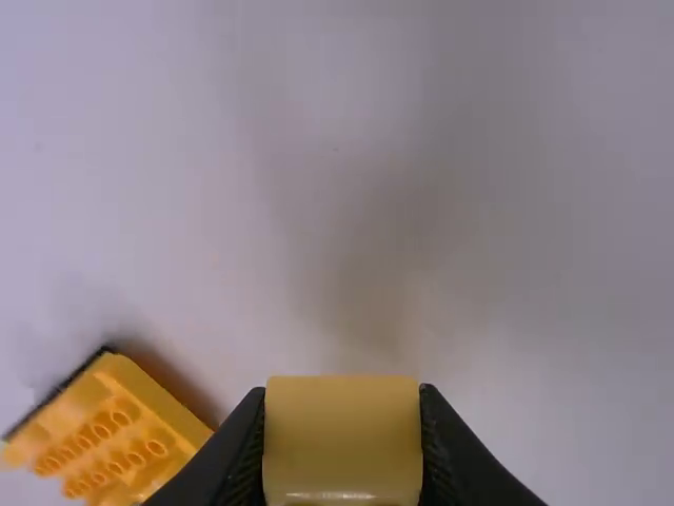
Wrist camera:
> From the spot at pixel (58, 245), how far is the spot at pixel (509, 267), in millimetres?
Best guess: 145 millimetres.
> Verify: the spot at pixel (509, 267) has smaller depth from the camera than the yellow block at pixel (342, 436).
No
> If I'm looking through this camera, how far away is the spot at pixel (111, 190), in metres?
That's 0.124 metres.
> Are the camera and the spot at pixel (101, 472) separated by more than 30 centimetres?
No
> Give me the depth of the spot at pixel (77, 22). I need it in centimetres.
Depth: 10.2 centimetres.
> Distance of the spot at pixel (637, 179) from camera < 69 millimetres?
No
